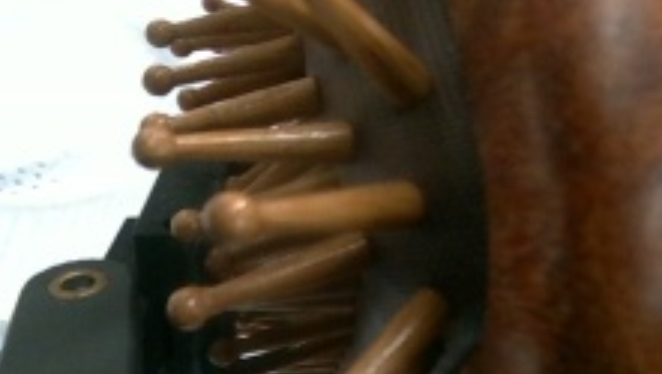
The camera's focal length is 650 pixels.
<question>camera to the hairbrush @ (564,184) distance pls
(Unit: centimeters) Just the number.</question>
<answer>5.5</answer>
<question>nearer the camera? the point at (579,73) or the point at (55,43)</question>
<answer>point at (579,73)</answer>
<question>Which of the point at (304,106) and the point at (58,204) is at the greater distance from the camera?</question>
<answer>point at (58,204)</answer>
